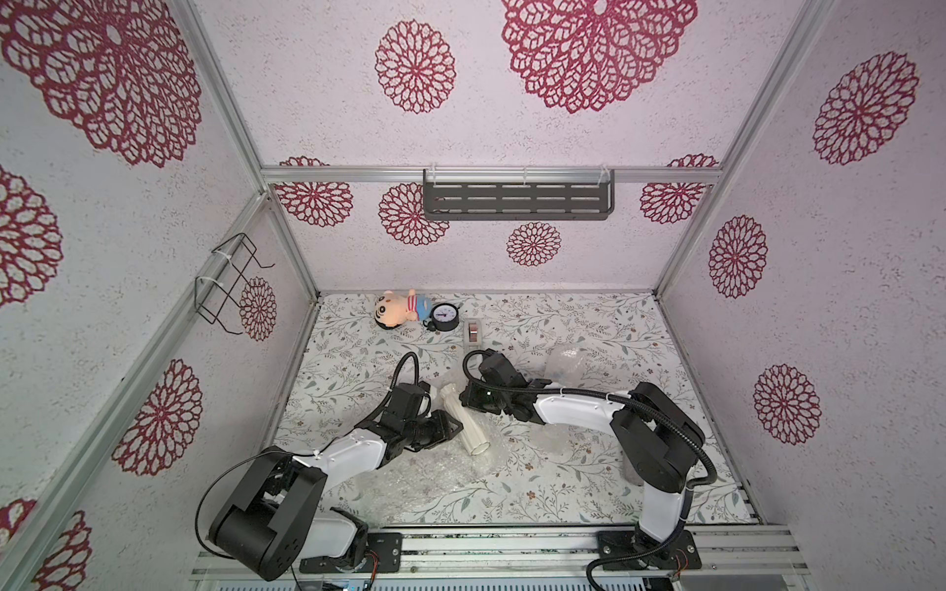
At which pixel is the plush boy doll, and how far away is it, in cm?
(391, 311), 108.3 cm
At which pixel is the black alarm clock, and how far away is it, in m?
(444, 316), 1.137 m
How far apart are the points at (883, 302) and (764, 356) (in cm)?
26.6
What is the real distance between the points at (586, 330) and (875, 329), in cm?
61.5
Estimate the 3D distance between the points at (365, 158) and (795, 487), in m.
1.228
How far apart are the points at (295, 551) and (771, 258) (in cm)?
107.2
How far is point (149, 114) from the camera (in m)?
0.638
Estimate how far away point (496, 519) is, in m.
0.799
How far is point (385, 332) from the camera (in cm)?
112.8
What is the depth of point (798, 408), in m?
0.766
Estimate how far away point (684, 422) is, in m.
0.518
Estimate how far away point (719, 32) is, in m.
0.739
